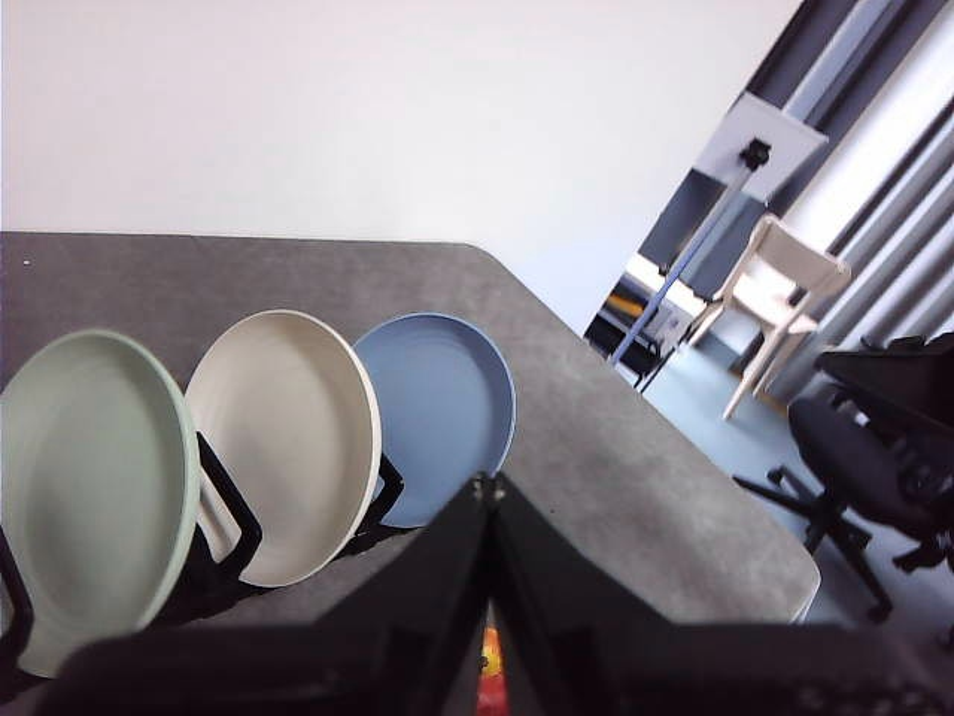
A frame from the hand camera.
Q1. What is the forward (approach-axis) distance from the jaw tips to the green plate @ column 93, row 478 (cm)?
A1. 25.4

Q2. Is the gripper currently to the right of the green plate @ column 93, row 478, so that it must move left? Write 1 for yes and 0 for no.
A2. 1

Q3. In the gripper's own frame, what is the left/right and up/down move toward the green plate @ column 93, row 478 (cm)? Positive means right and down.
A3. (-24.5, 14.5)

